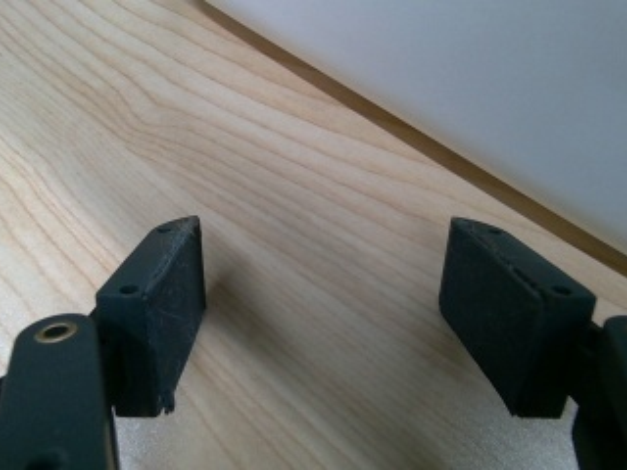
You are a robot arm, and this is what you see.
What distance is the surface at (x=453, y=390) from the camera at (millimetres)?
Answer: 98
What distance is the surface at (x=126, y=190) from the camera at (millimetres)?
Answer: 119
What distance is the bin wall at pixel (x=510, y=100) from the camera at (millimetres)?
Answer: 99
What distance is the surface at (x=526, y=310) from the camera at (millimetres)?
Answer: 65
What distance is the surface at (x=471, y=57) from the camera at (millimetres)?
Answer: 99
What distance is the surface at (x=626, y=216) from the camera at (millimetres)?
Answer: 99
